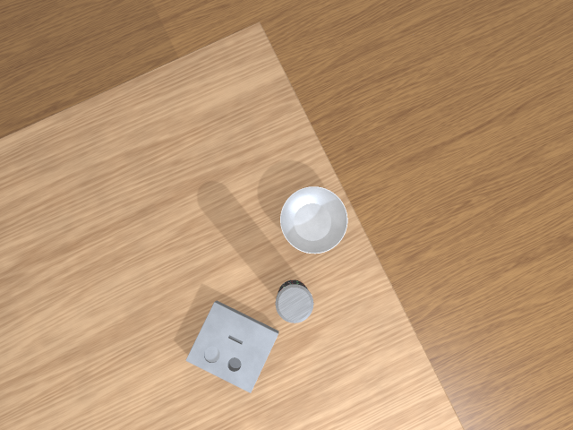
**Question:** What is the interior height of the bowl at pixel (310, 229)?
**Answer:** 3.8 centimeters.

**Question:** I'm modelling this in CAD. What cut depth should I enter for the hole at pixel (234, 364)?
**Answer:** 1.9 centimeters.

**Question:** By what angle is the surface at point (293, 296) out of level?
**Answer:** 0°.

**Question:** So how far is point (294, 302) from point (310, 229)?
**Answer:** 17.4 centimeters.

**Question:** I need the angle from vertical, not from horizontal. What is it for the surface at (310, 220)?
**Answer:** 90°.

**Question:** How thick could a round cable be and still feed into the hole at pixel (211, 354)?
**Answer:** 2.6 centimeters.

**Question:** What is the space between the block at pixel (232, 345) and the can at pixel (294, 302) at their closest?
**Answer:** 3.7 centimeters.

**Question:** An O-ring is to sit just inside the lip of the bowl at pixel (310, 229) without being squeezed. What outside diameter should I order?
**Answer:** 10.9 centimeters.

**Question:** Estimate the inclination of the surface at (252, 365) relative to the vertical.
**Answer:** 90°.

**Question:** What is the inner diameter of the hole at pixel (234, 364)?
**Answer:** 2.2 centimeters.

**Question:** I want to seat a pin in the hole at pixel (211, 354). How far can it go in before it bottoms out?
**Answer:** 0.4 centimeters.

